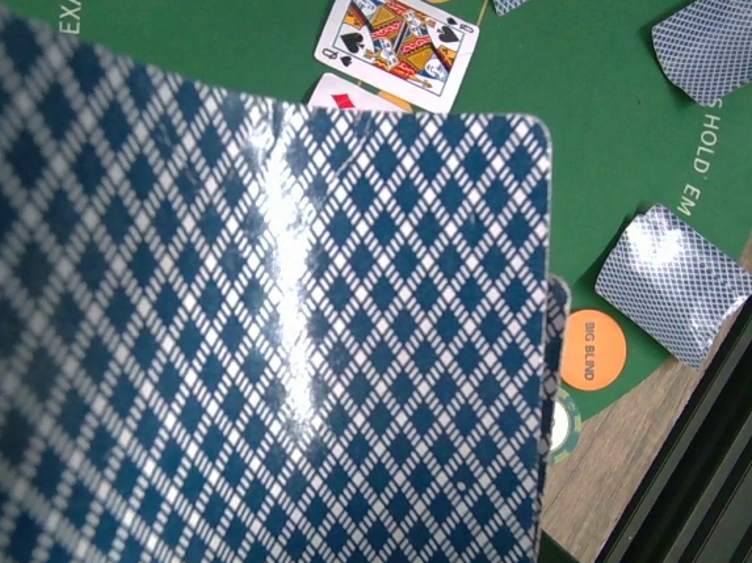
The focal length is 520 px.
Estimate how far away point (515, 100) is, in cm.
30.9
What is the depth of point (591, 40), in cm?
31.7
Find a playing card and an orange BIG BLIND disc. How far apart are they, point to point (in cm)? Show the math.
Playing card: at (386, 38), depth ≈ 29.5 cm
Orange BIG BLIND disc: at (596, 343), depth ≈ 30.6 cm
Difference in the image plane ≈ 21.7 cm
Depth difference = 30.6 - 29.5 = 1.1 cm
Straight-line distance = sqrt(difference in the image plane^2 + depth difference^2) = sqrt(21.7^2 + 1.1^2) = 21.7 cm
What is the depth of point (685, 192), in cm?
32.1
